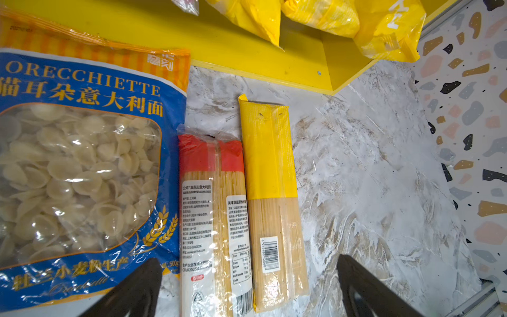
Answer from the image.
> For the TCP to reach the blue-orange bag at x=82, y=164, what translation is needed in the TCP frame?
The fingertips need to go 15.2 centimeters to the left, 1.7 centimeters up and 8.7 centimeters forward.
> how far ahead along the gripper direction is the yellow pack at x=270, y=164
16.7 centimeters or so.
> so is the red pack at x=211, y=192 left of the tool tip or what
yes
> What distance along the pointing axis separates the jaws from the red pack at x=211, y=192?
11.3 centimeters forward.
> right shift needed to reach the yellow pack at x=270, y=164?
yes
